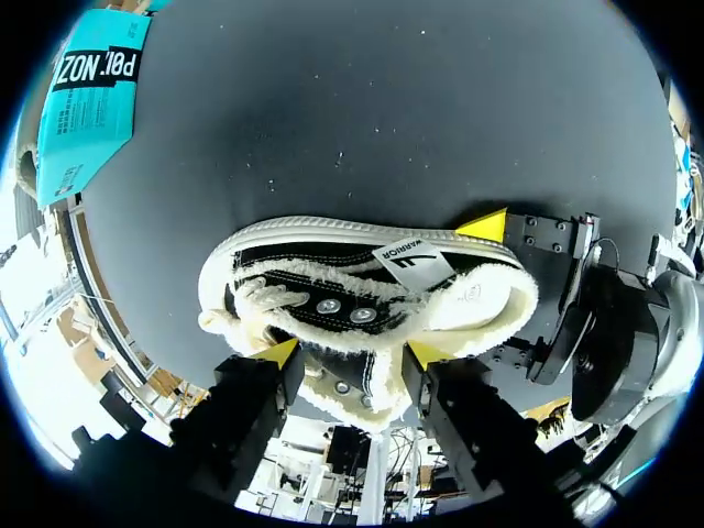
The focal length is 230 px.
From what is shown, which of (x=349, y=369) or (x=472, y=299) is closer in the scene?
(x=349, y=369)

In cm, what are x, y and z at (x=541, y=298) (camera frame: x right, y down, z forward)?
(17.7, 3.8, 16.5)

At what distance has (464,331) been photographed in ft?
0.492

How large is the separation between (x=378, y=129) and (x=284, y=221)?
94mm

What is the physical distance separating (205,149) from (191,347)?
302 millimetres

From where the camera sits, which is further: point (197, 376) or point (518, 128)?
point (197, 376)

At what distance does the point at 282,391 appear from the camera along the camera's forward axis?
0.260 feet

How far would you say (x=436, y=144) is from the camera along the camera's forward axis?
0.447ft

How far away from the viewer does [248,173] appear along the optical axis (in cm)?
16.3

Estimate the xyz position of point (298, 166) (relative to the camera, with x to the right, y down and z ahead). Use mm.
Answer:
(-40, -67, 156)

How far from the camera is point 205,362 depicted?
0.978 feet

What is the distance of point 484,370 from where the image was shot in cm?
6.3

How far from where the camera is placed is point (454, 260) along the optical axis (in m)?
0.135

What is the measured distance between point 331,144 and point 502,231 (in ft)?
0.415

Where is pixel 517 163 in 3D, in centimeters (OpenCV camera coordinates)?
(11.9, -6.9, 12.8)

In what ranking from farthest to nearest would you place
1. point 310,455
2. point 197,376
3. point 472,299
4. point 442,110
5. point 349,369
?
point 310,455
point 197,376
point 472,299
point 442,110
point 349,369

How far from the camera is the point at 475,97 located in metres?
0.116

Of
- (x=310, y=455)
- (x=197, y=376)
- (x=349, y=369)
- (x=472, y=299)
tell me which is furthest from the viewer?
(x=310, y=455)

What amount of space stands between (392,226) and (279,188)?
0.089m

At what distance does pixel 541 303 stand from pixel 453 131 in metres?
0.175

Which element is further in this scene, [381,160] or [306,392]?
[381,160]

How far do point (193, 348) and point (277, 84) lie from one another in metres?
0.377

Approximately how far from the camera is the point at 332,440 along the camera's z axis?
1106 millimetres
